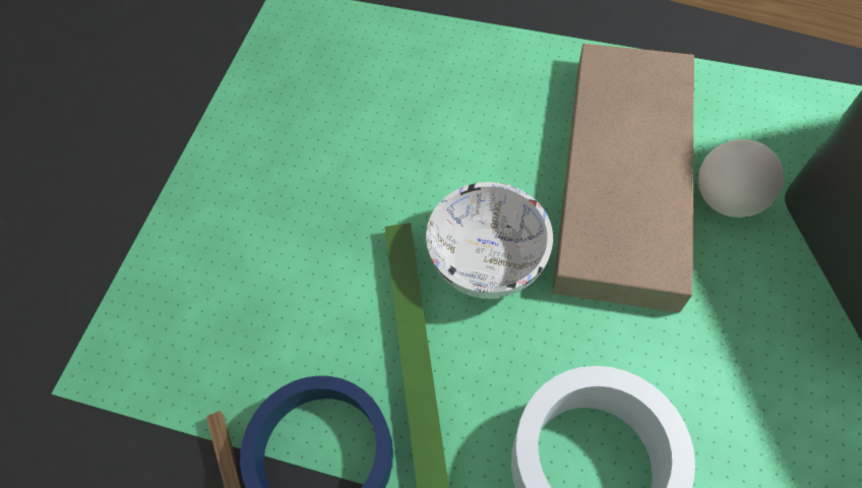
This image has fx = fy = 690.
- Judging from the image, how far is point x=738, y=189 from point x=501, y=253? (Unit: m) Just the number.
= 0.170
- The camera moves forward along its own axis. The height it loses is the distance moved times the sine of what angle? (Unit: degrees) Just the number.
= 61
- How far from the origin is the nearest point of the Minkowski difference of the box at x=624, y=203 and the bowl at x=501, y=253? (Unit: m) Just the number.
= 0.007
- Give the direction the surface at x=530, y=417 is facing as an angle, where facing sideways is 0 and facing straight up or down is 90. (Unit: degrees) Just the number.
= 90
